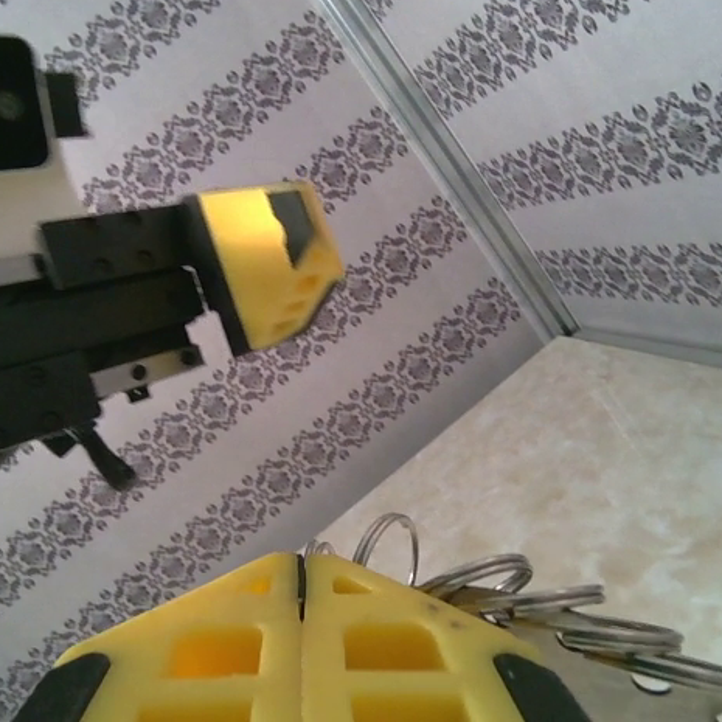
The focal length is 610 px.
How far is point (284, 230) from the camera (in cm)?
18.4
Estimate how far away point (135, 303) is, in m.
0.216
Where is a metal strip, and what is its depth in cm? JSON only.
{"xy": [357, 30], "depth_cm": 71.8}
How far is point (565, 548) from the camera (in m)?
0.484
